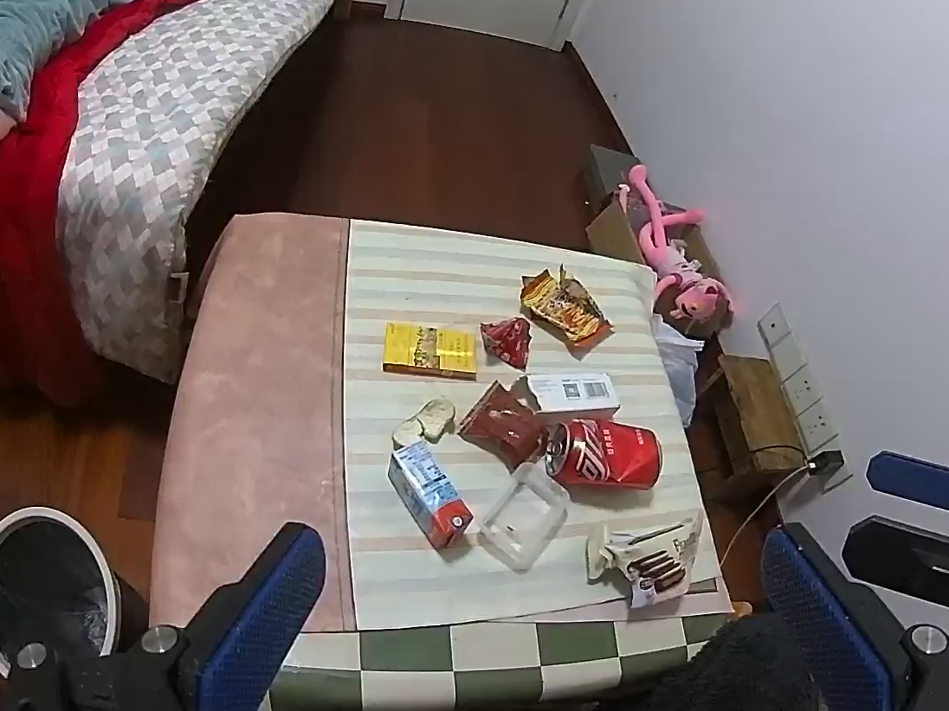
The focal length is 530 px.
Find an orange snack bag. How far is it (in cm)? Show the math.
Pixel: (564, 305)
Edges: (526, 276), (600, 341)
Size in the image = √((600 - 526)² + (341 - 276)²) = 98 px
Actual size ≈ 12.3 cm
Depth = focal length · actual size / size in the image = 530 · 12.3 / 98 = 66.5 cm
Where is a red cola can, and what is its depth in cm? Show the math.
Pixel: (611, 453)
Edges: (546, 450), (661, 460)
Size in the image = √((661 - 546)² + (460 - 450)²) = 115 px
Actual size ≈ 11.7 cm
Depth = focal length · actual size / size in the image = 530 · 11.7 / 115 = 53.9 cm
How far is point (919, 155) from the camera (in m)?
0.777
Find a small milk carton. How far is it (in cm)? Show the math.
Pixel: (429, 493)
Edges: (399, 448), (458, 540)
Size in the image = √((458 - 399)² + (540 - 448)²) = 109 px
Actual size ≈ 9.3 cm
Depth = focal length · actual size / size in the image = 530 · 9.3 / 109 = 45.2 cm
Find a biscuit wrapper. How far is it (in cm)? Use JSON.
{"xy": [644, 554], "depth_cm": 46.6}
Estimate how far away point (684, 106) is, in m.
1.511
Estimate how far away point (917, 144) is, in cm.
78.1
